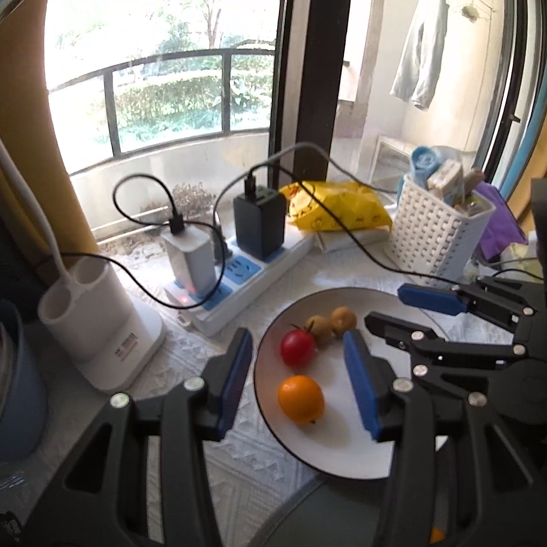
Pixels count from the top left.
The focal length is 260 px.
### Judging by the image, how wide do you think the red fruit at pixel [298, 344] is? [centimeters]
I'd say 2.8 cm.

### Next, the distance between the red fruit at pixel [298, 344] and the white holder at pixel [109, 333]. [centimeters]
That's roughly 17.7 cm.

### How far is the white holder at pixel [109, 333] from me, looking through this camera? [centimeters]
Looks like 19.0 cm.

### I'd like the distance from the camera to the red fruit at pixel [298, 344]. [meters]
Close to 0.198 m.

